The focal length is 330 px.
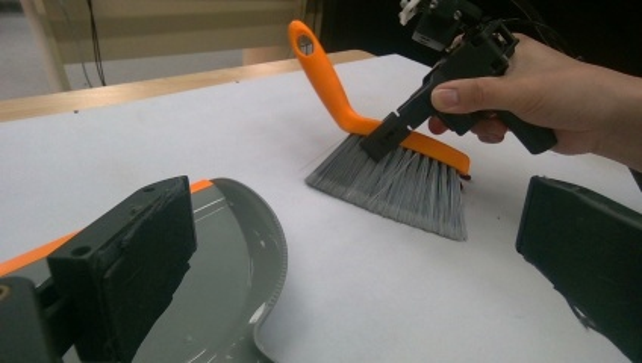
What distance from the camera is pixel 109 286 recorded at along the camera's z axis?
57mm

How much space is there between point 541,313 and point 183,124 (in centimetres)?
36.5

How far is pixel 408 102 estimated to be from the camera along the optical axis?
26.9 centimetres

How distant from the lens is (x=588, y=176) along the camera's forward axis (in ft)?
1.28

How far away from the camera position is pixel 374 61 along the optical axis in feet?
2.15

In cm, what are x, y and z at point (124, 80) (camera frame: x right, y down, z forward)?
(-84.6, -43.5, 140.7)

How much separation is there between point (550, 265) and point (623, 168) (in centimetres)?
47.7

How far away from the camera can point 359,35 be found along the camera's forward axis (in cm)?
136.1

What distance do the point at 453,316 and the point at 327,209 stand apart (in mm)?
123

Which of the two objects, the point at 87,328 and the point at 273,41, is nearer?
the point at 87,328

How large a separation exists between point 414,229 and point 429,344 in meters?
0.10

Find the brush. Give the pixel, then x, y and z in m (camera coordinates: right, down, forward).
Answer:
[409,182], at (0.077, 0.001, 0.288)

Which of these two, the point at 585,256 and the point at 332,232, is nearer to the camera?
the point at 585,256

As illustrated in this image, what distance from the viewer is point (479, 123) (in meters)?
0.27

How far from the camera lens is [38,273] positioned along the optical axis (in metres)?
0.19

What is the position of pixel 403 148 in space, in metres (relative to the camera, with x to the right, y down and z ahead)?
(0.073, -0.029, 0.291)

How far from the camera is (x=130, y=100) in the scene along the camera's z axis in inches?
15.95

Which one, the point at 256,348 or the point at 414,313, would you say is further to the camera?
the point at 414,313
